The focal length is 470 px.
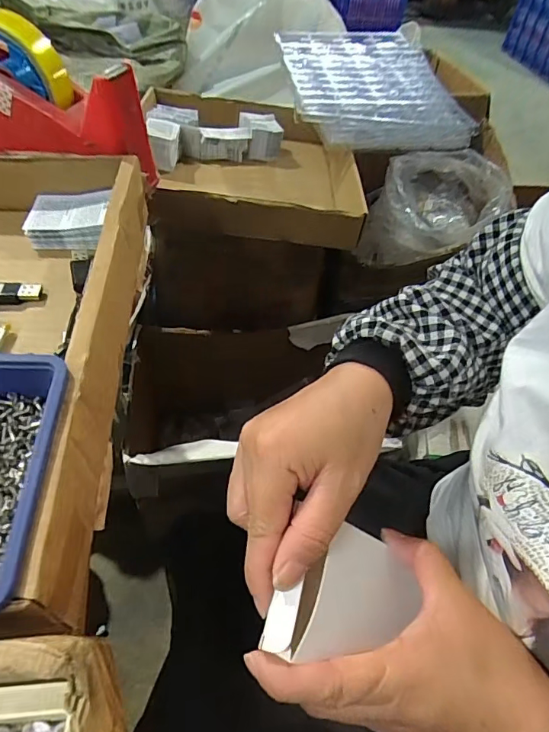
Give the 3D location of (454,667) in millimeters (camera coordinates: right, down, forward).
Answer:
(82, 138, 214)

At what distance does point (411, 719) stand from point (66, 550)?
6.79 inches

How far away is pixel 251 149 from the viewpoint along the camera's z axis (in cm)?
82.5

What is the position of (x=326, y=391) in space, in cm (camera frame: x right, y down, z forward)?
(2.8, 1.4, 25.4)

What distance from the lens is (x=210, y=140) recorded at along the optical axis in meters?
0.794

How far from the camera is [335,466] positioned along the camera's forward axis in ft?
0.750

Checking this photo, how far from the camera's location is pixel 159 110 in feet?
2.566

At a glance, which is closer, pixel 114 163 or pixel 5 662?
pixel 5 662

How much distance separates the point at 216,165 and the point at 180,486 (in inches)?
21.68

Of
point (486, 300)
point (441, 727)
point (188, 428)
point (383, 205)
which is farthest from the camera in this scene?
point (188, 428)

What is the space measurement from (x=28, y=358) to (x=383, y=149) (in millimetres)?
732

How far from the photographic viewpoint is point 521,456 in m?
0.232

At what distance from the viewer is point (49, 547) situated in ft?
0.627

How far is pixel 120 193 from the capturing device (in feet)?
1.138

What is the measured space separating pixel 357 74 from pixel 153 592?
1015mm

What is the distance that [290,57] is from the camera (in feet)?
2.703

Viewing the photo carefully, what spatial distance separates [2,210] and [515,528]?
18.07 inches

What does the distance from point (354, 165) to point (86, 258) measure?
0.520m

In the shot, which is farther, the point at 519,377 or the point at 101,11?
the point at 101,11

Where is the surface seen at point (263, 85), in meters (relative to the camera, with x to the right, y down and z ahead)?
(-0.029, -0.738, 1.233)

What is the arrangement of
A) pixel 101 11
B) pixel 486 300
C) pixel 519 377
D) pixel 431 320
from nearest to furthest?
pixel 519 377, pixel 431 320, pixel 486 300, pixel 101 11

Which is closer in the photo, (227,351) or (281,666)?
(281,666)

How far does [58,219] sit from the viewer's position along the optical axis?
0.381m
